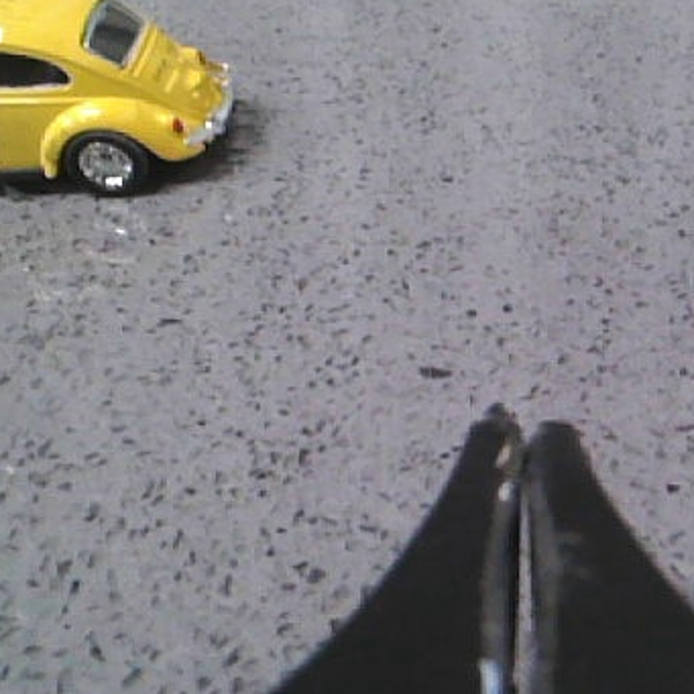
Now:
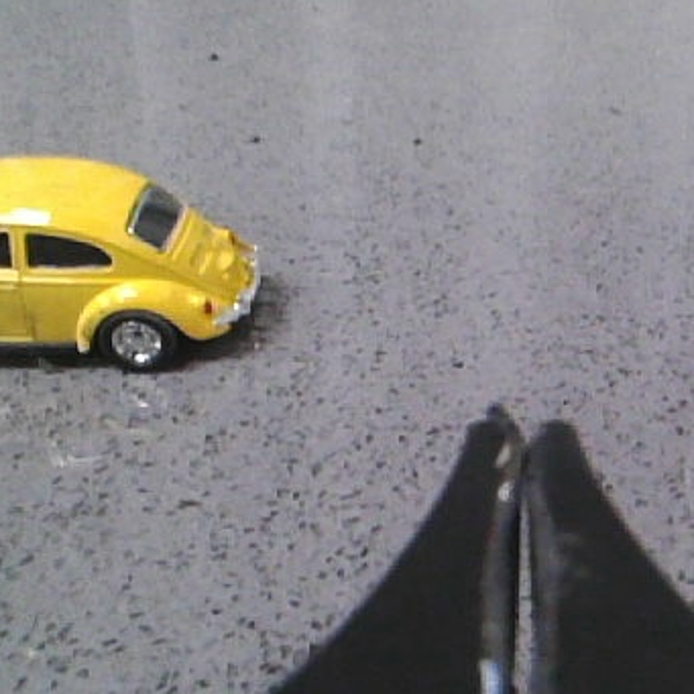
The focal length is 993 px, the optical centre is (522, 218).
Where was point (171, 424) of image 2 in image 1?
[148, 246]
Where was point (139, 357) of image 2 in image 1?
[110, 180]
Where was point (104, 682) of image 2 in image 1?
[88, 494]
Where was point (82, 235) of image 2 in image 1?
[34, 50]
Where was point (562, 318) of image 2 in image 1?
[557, 130]
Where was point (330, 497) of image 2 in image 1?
[318, 310]
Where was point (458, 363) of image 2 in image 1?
[448, 177]
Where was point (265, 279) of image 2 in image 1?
[241, 102]
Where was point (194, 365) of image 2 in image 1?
[170, 188]
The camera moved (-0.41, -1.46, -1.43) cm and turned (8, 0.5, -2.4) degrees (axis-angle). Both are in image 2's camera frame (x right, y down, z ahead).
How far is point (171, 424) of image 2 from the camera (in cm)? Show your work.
In image 1: (148, 246)
Lens distortion: small
Without the rotation = (148, 246) rotated by (-8, -0.5, 2.4) degrees = (129, 370)
Disparity in y = 370 - 424 = -54 px
Pixels from centre = 370 - 218 = 152 px
Depth = (focal length · move down - pixels from centre · move ahead) / disparity = (993 · (-1.46) - 152 · (-1.43)) / (-54) = (-1449.78 - (-217.36)) / (-54) = -1232.42 / (-54) = 22.8 cm
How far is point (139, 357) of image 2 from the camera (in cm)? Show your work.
In image 1: (110, 180)
Lens distortion: small
Without the rotation = (110, 180) rotated by (-8, -0.5, 2.4) degrees = (98, 302)
Disparity in y = 302 - 357 = -55 px
Pixels from centre = 302 - 218 = 84 px
Depth = (focal length · move down - pixels from centre · move ahead) / disparity = (993 · (-1.46) - 84 · (-1.43)) / (-55) = (-1449.78 - (-120.12)) / (-55) = -1329.66 / (-55) = 24.2 cm
